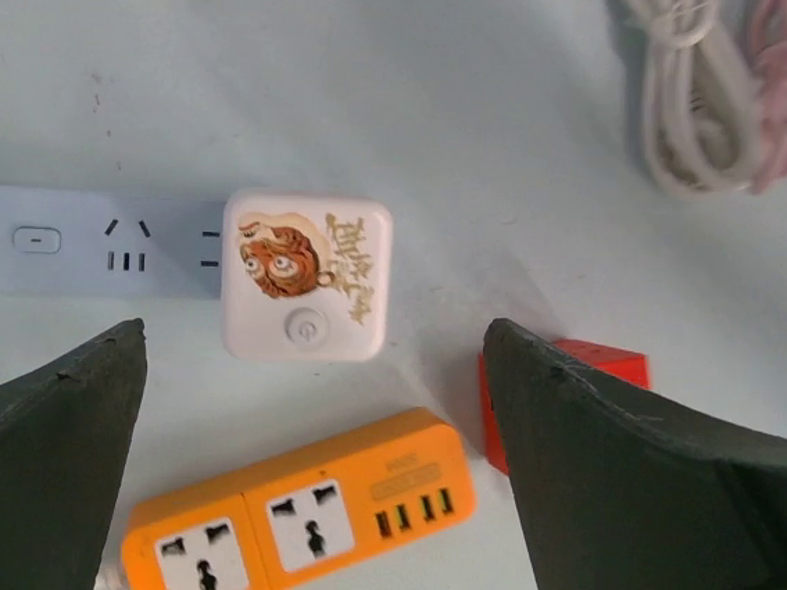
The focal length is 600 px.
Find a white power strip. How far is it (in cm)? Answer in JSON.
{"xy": [32, 239], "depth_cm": 24.7}
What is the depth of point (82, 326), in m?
0.277
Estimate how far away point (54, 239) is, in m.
0.249
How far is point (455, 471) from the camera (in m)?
0.280
